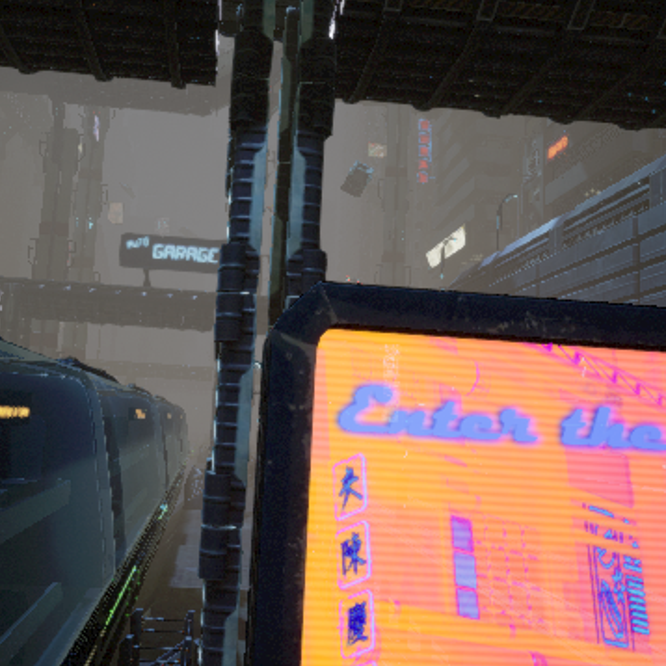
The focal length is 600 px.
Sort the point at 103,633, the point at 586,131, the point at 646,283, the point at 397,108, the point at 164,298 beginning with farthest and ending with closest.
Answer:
the point at 397,108
the point at 586,131
the point at 164,298
the point at 646,283
the point at 103,633

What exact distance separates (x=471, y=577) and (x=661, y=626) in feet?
16.3

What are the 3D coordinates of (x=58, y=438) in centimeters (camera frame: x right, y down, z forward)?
(-350, 134, 710)

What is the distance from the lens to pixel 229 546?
7.25 metres

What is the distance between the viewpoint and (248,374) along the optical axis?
759 centimetres

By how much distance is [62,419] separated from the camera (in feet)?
23.4

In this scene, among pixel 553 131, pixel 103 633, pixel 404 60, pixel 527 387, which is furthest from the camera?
pixel 553 131

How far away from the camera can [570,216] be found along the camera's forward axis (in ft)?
86.3

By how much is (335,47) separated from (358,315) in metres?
7.59

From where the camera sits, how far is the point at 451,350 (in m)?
35.9

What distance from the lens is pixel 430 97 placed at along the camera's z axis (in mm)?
10909

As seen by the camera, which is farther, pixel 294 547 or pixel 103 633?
pixel 103 633

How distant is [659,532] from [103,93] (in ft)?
142

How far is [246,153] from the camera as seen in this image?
316 inches

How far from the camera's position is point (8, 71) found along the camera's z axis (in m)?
42.3

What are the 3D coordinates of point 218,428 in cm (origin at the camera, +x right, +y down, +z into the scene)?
(-150, 124, 749)

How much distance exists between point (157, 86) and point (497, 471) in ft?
116

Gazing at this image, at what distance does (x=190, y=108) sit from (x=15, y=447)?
44372 mm

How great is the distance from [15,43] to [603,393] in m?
20.9

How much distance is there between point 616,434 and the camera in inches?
658

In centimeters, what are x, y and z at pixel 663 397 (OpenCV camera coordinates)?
(976, 200, 1948)

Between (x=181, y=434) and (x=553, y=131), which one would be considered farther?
(x=553, y=131)

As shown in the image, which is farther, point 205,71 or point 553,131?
point 553,131
